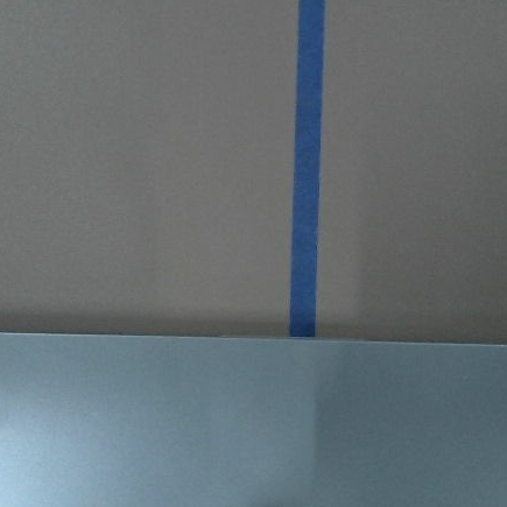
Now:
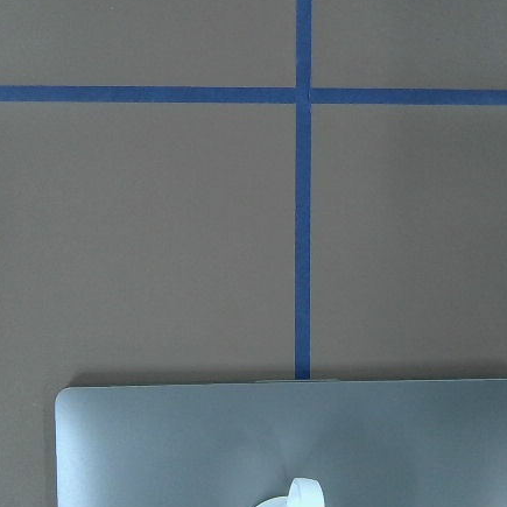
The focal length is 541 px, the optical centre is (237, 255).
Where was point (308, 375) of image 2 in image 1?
[312, 331]
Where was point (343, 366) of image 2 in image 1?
[371, 317]
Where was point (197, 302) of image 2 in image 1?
[127, 201]
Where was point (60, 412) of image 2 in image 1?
out of view
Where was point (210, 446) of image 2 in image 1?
[136, 444]
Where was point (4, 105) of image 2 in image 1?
out of view
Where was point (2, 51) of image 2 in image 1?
out of view
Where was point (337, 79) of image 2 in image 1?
out of view
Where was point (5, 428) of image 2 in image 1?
out of view
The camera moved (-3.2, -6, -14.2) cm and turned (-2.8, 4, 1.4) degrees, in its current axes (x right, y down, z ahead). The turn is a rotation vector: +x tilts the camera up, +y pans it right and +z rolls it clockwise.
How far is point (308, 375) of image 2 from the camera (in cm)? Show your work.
Match in image 1: (312, 331)
Lens distortion: small
Corrected for the turn = (312, 331) rotated by (2.8, -4, -1.4) degrees = (275, 302)
Parallax in y = 302 - 375 = -73 px
Pixels from centre = 302 - 255 = 47 px
Depth = (focal length · move down - pixels from centre · move ahead) / parallax = (541 · (-6) - 47 · (-14.2)) / (-73) = (-3246 - (-667.4)) / (-73) = -2578.6 / (-73) = 35.3 cm
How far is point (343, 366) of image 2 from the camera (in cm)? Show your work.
Match in image 1: (371, 317)
Lens distortion: small
Corrected for the turn = (371, 317) rotated by (2.8, -4, -1.4) degrees = (332, 287)
Parallax in y = 287 - 366 = -79 px
Pixels from centre = 287 - 255 = 32 px
Depth = (focal length · move down - pixels from centre · move ahead) / parallax = (541 · (-6) - 32 · (-14.2)) / (-79) = (-3246 - (-454.4)) / (-79) = -2791.6 / (-79) = 35.3 cm
